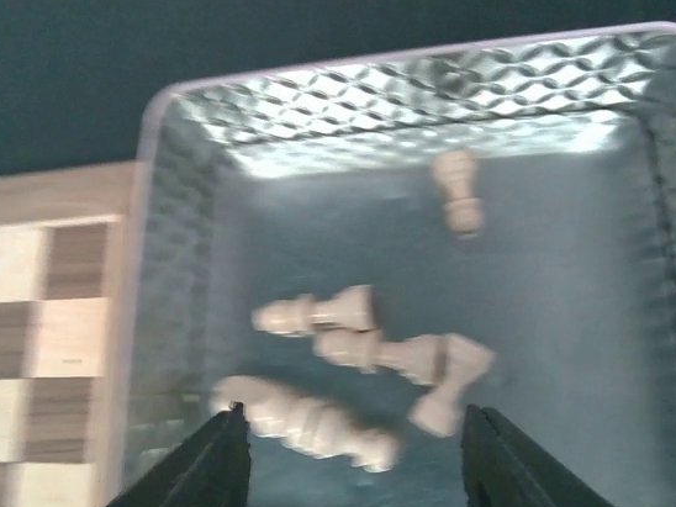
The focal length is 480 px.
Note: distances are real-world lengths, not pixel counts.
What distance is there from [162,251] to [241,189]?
48 millimetres

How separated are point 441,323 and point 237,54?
0.153 metres

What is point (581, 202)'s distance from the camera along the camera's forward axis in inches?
6.71

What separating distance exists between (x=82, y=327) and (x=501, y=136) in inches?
6.81

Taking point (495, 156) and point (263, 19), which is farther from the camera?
point (263, 19)

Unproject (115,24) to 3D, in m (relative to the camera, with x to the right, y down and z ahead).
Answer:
(-0.113, -0.116, 0.247)

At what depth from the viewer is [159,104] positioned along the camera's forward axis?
166 millimetres

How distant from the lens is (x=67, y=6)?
25.8 centimetres

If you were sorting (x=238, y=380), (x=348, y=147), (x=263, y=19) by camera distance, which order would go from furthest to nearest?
(x=263, y=19), (x=348, y=147), (x=238, y=380)

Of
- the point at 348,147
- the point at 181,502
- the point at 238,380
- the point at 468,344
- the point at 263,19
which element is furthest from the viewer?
the point at 263,19

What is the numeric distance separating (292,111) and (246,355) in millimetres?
94

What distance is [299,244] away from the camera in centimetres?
19.1

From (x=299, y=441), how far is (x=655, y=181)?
0.151 m

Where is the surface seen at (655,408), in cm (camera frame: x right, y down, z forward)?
(10.1, 4.9, 14.9)

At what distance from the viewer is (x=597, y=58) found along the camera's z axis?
0.149 m

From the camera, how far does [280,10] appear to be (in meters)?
0.225

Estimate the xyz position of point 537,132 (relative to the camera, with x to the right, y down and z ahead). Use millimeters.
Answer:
(74, -45, 180)

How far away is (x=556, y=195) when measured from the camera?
0.173 m

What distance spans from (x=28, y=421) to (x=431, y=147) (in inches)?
7.15

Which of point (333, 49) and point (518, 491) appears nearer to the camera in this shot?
point (518, 491)

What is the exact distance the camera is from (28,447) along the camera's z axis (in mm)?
172

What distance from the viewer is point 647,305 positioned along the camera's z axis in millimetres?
157

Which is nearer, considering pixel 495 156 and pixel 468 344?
pixel 468 344
